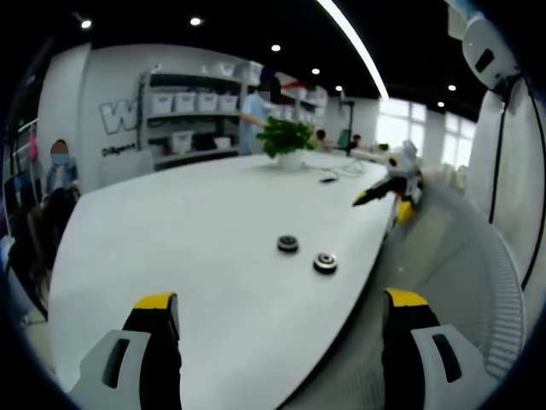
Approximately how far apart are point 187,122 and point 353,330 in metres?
2.959

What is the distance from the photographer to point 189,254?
312 millimetres

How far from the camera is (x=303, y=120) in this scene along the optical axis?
378.4 centimetres

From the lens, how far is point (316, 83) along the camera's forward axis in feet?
12.987

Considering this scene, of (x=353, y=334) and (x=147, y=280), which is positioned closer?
(x=353, y=334)

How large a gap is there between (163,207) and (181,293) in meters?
0.369

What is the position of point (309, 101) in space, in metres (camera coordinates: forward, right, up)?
(3.548, 0.719, 2.434)

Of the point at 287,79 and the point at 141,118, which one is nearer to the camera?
the point at 141,118

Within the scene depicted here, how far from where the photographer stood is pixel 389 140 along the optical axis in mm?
3938

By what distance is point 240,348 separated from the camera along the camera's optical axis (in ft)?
0.534

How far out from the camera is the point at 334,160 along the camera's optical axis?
5.181 feet

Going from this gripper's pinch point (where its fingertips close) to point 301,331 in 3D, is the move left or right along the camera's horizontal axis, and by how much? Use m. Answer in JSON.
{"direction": "right", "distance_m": 0.027}

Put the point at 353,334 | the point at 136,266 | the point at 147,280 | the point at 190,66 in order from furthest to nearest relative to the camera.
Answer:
the point at 190,66
the point at 136,266
the point at 147,280
the point at 353,334

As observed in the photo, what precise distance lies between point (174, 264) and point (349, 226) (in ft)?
1.350

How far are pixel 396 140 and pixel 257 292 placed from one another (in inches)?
202.66

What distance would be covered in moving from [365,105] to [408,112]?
1.283m

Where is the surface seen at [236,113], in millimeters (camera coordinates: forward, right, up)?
(2263, -574, 1349)

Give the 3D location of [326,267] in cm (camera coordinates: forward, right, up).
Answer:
(28.3, 8.1, -9.7)

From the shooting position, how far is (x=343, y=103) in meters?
1.903

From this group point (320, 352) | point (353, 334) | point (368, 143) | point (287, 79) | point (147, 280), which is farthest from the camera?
point (368, 143)

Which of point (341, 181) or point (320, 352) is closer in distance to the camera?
point (320, 352)

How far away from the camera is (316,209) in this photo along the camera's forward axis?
1.755 feet

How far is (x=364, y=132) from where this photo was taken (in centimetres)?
433.2

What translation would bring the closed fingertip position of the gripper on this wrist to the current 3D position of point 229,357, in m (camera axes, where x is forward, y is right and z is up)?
(0.033, -0.057, -0.109)

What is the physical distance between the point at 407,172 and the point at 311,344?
401 mm

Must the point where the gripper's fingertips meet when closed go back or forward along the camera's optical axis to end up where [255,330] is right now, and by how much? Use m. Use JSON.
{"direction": "forward", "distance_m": 0.072}

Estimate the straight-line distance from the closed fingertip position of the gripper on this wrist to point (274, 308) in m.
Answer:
0.133
